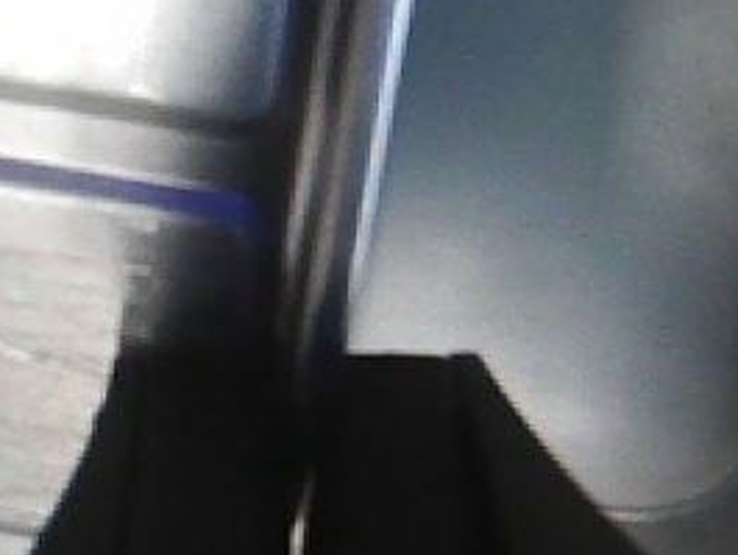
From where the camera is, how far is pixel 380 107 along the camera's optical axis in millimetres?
119

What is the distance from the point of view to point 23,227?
0.135 m

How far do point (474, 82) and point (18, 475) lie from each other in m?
0.147

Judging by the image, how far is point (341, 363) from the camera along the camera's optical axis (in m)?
0.110

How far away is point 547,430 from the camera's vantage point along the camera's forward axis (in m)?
0.244

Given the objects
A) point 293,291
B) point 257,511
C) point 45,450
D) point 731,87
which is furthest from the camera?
point 731,87

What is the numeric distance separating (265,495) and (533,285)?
18.4 centimetres

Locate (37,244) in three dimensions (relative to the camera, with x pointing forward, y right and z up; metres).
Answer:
(0.135, -0.033, 0.003)

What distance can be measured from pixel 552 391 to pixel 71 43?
0.537 ft

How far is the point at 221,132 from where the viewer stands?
13.0 cm

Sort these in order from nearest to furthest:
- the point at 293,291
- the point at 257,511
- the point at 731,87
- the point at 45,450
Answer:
the point at 257,511, the point at 293,291, the point at 45,450, the point at 731,87

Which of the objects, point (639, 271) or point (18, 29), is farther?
point (639, 271)

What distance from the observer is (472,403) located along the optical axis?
10.5cm

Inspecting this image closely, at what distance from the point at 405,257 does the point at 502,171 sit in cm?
2.6

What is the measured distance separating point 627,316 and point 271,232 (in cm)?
15.8

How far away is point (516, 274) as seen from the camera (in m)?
0.274

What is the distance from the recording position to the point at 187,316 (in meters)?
0.131

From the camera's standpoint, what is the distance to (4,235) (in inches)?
5.32

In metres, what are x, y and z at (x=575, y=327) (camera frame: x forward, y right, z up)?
(0.274, 0.040, -0.009)

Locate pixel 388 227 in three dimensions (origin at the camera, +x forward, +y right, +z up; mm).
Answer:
(274, 4, 10)

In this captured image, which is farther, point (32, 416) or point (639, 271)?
point (639, 271)

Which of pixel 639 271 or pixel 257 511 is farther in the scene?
pixel 639 271
